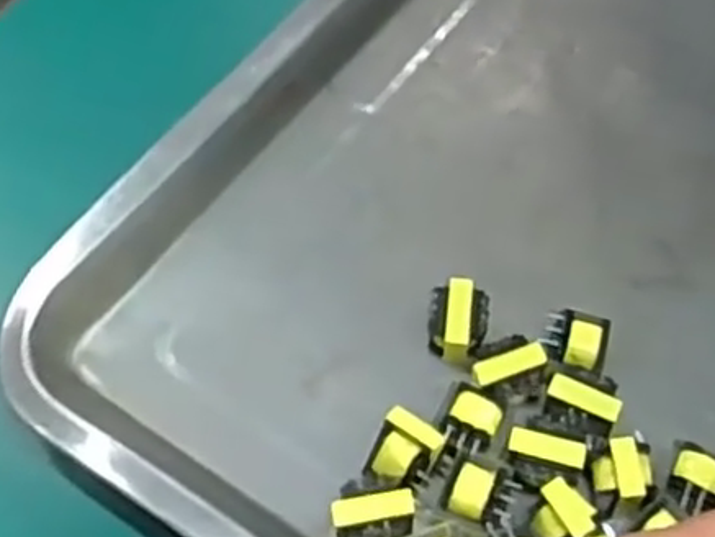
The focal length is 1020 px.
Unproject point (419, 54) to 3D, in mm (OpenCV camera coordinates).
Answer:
(26, -89, 424)

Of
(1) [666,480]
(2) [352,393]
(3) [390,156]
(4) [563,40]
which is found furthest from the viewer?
(4) [563,40]

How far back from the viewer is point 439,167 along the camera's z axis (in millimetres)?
404

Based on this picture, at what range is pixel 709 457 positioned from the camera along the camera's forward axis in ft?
1.055

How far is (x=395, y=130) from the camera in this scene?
40.7cm

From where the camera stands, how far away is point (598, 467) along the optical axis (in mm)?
324

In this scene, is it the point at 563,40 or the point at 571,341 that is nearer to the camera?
the point at 571,341

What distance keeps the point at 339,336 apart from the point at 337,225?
0.043 m

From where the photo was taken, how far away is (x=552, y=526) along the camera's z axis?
1.030 feet

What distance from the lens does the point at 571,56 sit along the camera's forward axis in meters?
0.438

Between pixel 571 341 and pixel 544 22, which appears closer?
pixel 571 341

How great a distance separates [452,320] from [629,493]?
81 millimetres

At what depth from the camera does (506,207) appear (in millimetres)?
401

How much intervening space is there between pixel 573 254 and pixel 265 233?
11.7 cm

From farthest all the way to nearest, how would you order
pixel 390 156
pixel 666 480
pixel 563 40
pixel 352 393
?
pixel 563 40, pixel 390 156, pixel 352 393, pixel 666 480

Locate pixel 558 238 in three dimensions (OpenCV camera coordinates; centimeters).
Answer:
(7.9, -1.2, 39.5)

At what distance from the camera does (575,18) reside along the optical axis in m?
0.448

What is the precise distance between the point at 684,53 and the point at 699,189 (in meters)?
0.075

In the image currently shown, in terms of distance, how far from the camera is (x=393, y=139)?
0.405 meters

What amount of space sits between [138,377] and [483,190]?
0.476 feet

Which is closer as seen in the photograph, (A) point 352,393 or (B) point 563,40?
(A) point 352,393

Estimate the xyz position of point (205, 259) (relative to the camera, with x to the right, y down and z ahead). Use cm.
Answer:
(-5.3, -0.4, 38.1)

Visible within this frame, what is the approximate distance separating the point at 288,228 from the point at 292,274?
1.8 centimetres
